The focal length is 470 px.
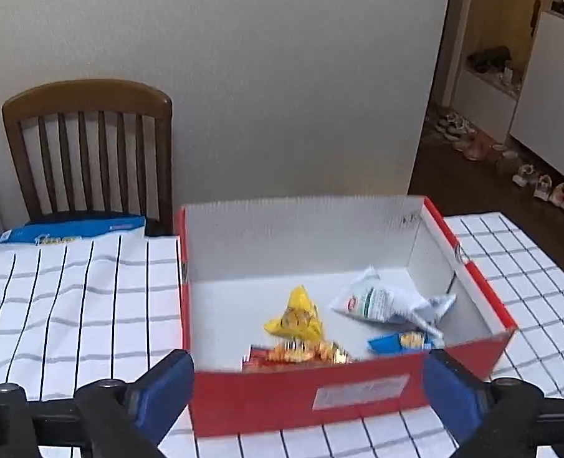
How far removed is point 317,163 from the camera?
135.9 centimetres

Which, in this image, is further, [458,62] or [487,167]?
[458,62]

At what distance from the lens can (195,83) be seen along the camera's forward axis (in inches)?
43.90

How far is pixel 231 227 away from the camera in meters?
0.49

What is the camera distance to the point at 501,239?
0.64 m

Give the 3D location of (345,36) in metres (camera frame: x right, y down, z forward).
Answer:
(0.161, -0.507, 1.145)

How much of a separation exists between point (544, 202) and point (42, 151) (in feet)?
7.71

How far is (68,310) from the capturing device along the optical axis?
1.530 feet

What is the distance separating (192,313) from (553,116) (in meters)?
2.35

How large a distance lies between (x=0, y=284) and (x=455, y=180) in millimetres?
2277

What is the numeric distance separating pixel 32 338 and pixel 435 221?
0.45 metres

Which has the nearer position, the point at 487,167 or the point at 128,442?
the point at 128,442

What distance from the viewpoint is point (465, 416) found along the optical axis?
9.9 centimetres

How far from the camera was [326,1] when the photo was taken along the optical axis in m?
1.07

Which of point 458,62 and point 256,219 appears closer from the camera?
point 256,219

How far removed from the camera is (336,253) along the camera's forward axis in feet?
1.76

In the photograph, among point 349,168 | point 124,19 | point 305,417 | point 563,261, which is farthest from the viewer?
point 563,261

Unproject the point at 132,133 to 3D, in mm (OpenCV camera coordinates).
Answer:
(-365, -233, 1082)

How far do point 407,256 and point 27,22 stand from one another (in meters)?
0.97

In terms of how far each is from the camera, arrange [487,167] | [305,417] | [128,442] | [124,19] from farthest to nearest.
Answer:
[487,167] → [124,19] → [305,417] → [128,442]

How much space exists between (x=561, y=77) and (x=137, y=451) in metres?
2.57

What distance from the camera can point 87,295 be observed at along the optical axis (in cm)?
49.1

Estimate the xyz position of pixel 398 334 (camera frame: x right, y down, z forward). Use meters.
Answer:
(0.122, 0.111, 0.472)
